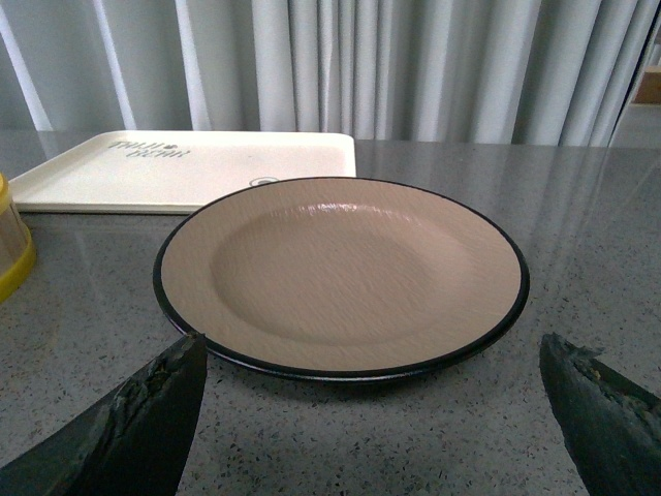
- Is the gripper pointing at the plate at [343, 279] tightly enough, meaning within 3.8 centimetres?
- nope
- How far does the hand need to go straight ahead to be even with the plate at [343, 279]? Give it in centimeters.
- 16.2 centimetres
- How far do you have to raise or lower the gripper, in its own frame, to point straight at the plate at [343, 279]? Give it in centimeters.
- 8.9 centimetres down
